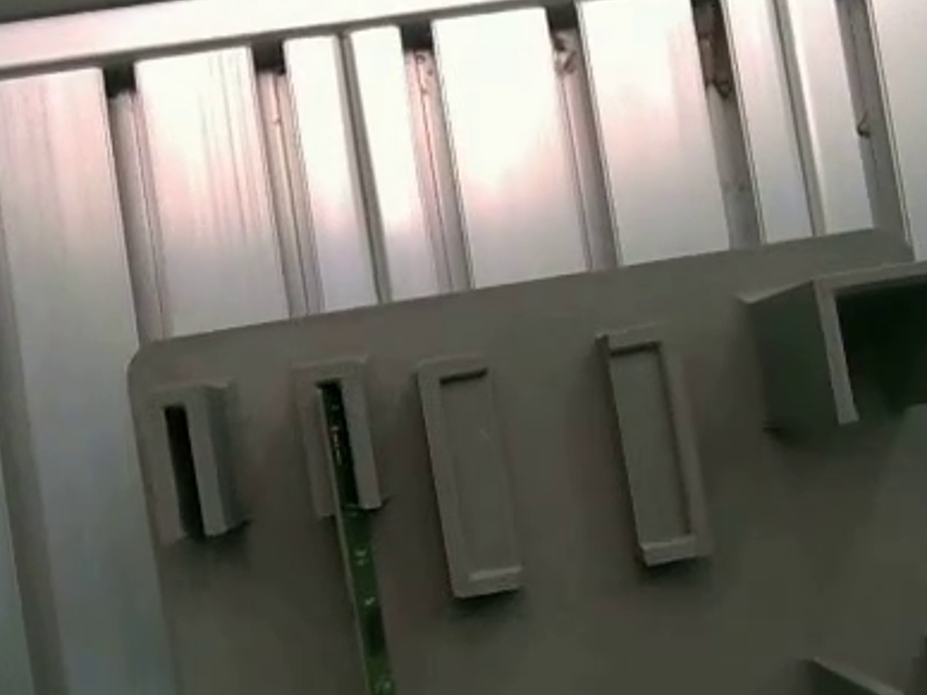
**Question:** Need the grey slot block at pixel (658, 435)'s length. No need to be exact.
**Answer:** 2 in

**Question:** From this vantage point, how far off is the grey fixture plate at pixel (811, 545)? No need to be exact.
**Answer:** 10 in

**Question:** What's the camera's distance to the grey slot block at pixel (658, 435)? No need to be exact.
**Answer:** 9 in

